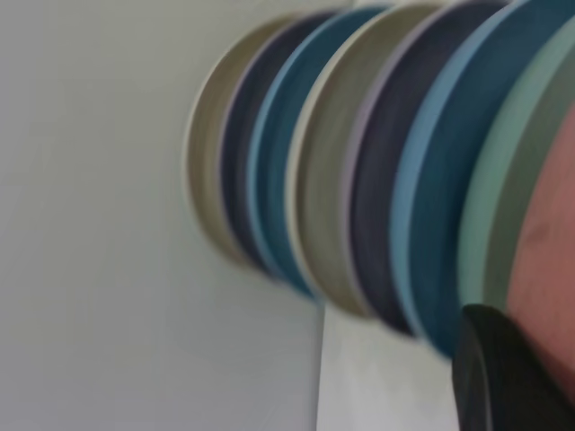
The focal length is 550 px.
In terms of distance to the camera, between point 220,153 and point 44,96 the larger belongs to point 44,96.
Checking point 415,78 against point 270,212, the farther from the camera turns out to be point 270,212.
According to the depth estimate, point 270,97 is 32 cm from the camera.
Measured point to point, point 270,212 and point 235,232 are 4 cm apart.
